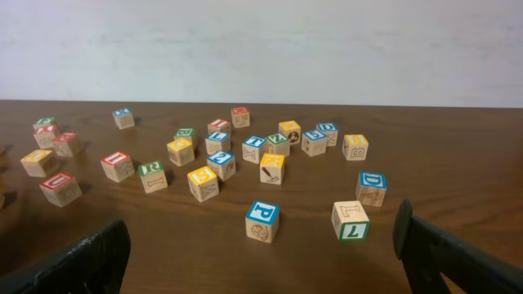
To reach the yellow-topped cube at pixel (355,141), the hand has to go right.
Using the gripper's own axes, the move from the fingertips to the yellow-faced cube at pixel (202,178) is 2.9in left, 4.3in down and 8.8in forward.
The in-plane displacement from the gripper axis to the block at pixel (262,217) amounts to 0.1in right and 4.6in down.
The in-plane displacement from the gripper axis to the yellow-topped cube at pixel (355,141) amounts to 5.8in right and 3.7in down.
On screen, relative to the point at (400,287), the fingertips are higher.
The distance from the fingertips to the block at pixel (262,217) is 7.7in.
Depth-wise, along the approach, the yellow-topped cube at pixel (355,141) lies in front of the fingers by 12.1in.
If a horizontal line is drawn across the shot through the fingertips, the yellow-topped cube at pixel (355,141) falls above it.
